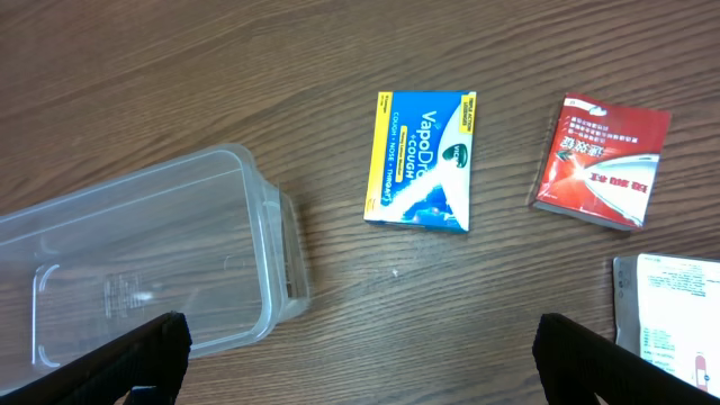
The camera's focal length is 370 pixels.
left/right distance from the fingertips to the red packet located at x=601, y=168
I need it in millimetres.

173 mm right

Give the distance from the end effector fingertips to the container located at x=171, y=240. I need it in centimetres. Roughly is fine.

32 cm

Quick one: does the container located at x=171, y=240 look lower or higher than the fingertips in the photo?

higher

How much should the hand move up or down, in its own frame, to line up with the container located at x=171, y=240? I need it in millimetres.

112 mm down

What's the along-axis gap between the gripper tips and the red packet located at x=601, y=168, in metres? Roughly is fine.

0.17 m

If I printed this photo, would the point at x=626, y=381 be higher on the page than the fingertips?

no

